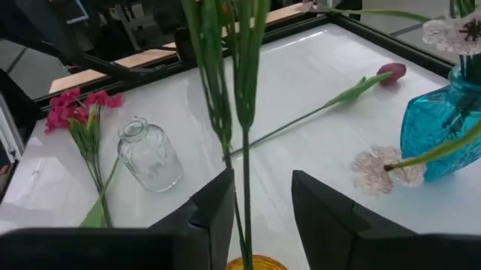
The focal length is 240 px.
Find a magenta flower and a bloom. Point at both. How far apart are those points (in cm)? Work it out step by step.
Magenta flower: pixel (394, 67), depth ≈ 39.3 cm
Bloom: pixel (411, 176), depth ≈ 12.7 cm
Difference across the image ≈ 20.9 cm
Depth difference = 39.3 - 12.7 = 26.6 cm
Straight-line distance = √(difference across the image² + depth difference²) = √(20.9² + 26.6²) = 33.8 cm
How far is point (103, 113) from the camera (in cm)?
48.3
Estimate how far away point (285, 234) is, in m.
0.264
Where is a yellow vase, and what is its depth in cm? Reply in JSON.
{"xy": [263, 259], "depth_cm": 17.9}
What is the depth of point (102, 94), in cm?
48.7
